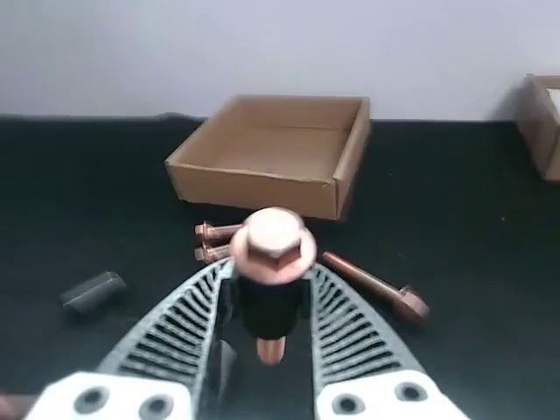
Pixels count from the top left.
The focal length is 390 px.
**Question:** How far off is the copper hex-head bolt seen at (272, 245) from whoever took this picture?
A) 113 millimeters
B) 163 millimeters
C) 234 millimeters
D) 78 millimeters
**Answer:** A) 113 millimeters

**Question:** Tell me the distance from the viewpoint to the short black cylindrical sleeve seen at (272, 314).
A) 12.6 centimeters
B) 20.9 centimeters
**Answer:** A) 12.6 centimeters

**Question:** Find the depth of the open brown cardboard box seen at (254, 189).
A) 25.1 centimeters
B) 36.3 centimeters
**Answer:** B) 36.3 centimeters

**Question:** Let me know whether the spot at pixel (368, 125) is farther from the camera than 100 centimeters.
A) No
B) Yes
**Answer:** A) No

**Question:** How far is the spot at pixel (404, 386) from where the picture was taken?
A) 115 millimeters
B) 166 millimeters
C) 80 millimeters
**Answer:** C) 80 millimeters

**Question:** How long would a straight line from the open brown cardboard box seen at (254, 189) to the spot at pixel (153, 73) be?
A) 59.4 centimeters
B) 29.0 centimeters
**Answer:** B) 29.0 centimeters

